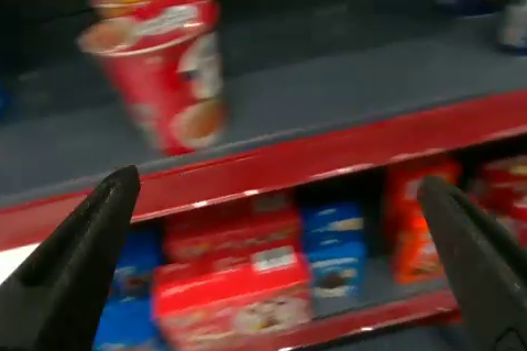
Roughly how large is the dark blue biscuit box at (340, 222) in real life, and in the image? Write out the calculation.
Physical size ≈ 9.7 cm
Endpoints: (304, 227), (362, 220)
Size in the image = sqrt((362 - 304)^2 + (227 - 220)^2) = 58 px
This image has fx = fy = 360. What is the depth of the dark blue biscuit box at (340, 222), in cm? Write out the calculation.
Distance from the camera = focal length * physical size / size in the image = 360 * 9.7 / 58 = 60.2 cm
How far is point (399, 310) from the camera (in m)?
0.663
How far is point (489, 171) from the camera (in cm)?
64.6
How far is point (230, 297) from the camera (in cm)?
53.3
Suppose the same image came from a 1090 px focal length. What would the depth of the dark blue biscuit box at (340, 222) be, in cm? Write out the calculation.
Distance from the camera = focal length * physical size / size in the image = 1090 * 9.7 / 58 = 182.3 cm
